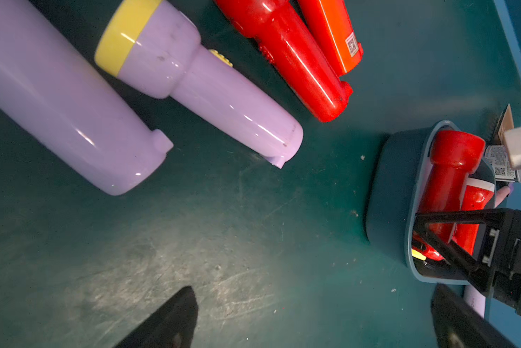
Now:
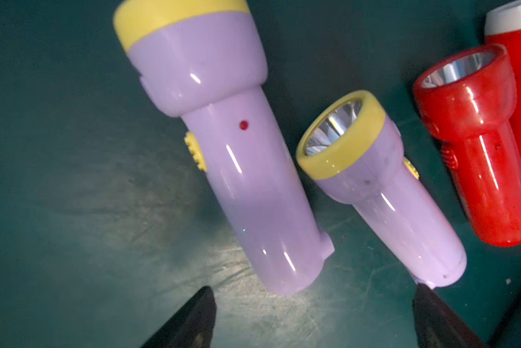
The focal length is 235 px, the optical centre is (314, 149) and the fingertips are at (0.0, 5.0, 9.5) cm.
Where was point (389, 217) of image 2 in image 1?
[209, 99]
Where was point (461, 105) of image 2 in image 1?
out of view
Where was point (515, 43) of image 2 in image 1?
out of view
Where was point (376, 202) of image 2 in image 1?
[189, 85]
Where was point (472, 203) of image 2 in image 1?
[300, 90]
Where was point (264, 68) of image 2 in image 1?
out of view
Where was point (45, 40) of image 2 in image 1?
out of view
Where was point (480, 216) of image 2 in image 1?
[309, 99]
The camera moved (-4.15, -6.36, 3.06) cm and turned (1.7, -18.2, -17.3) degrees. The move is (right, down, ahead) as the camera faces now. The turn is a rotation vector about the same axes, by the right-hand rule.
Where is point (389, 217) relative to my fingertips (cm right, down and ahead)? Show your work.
Same point in image 1: (209, 99)
Lens distortion: small
Without the rotation = (209, 99) rotated by (-1.7, 18.2, 17.3) degrees = (306, 94)
Shift in y = 94 − 217 = -123 px
Pixels from centre = 94 − 149 = -55 px
Depth = (focal length × move down − pixels from centre × move ahead) ÷ shift = (235 × (-6.36) − (-55) × 3.06) ÷ (-123) = (-1494.6 − (-168.3)) ÷ (-123) = -1326.3 ÷ (-123) = 10.8 cm
Right of the camera ≈ 3.4 cm
Down from the camera ≈ 2.9 cm
Offset = (right, down, depth) − fingertips = (3.4, 2.9, 10.8) − (0.0, 5.0, 9.5) = (3.4, -2.1, 1.3) cm
Between the fingers? no
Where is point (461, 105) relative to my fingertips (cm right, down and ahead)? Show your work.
Same point in image 1: out of view, so can't triangulate
Depth ≈ 11.1 cm
Right of the camera ≈ 7.0 cm
Down from the camera ≈ -1.9 cm
Offset = (right, down, depth) − fingertips = (7.0, -1.9, 11.1) − (0.0, 5.0, 9.5) = (7.0, -6.9, 1.6) cm
Between the fingers? no
